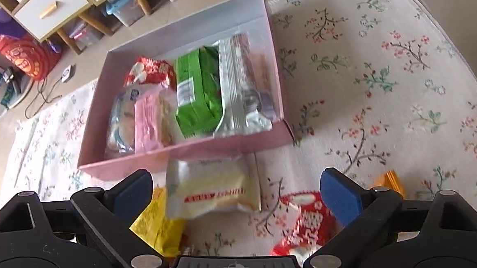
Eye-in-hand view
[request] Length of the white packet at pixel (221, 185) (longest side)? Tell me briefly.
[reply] 0.084 m.
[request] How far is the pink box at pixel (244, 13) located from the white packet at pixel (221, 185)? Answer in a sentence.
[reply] They're about 0.226 m apart.
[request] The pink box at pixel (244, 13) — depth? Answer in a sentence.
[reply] The depth is 0.389 m.
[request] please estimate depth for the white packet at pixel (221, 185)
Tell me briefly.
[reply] Approximately 0.268 m.
